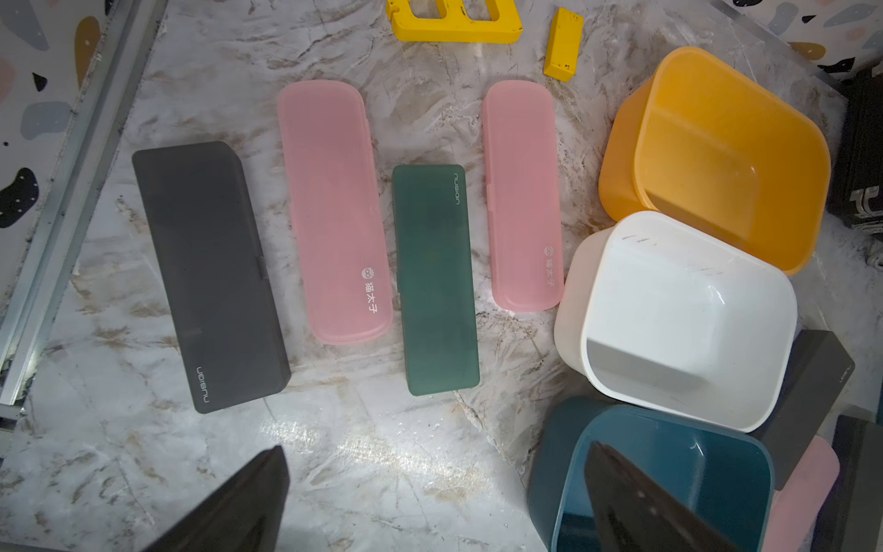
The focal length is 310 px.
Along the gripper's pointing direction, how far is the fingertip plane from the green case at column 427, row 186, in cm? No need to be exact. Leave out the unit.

23

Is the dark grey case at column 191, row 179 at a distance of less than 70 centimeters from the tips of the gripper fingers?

Yes.

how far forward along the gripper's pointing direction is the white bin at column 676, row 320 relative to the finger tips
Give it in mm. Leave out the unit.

247

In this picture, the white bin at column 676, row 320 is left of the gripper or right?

right

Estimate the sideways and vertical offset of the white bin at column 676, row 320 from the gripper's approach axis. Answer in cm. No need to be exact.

right 28 and down 11

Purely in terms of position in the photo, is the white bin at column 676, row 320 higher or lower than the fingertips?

Higher.

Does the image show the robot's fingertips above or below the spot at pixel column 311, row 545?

Above.

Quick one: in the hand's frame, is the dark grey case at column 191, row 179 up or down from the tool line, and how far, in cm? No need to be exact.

up 5

